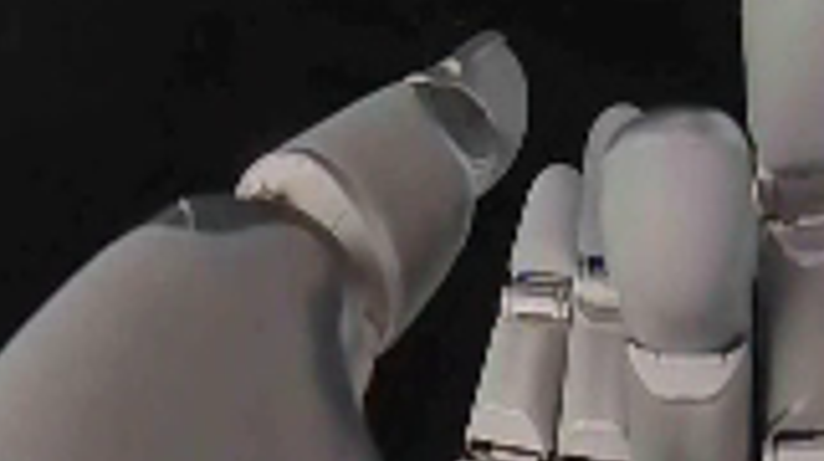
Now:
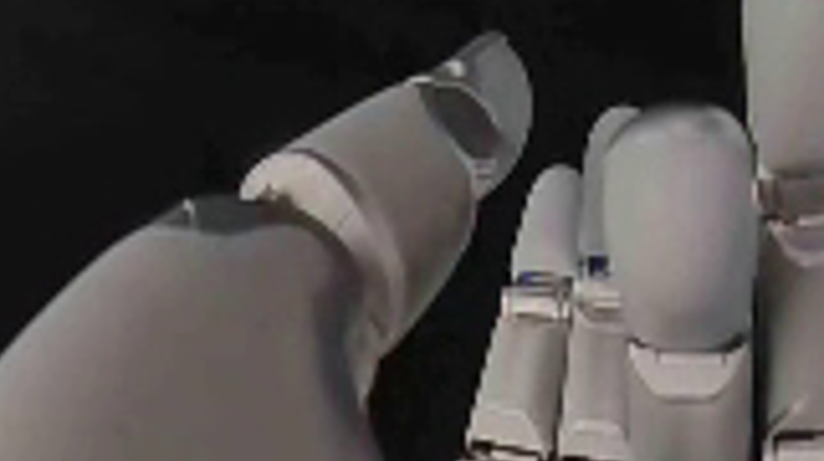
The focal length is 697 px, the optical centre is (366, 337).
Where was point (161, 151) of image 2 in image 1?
[145, 45]
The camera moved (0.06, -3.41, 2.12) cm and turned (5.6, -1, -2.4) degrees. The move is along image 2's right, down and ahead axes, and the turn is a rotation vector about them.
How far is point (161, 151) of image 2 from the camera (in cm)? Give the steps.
Match in image 1: (145, 45)
Lens distortion: too large to triangulate
Estimated depth ≈ 74.8 cm
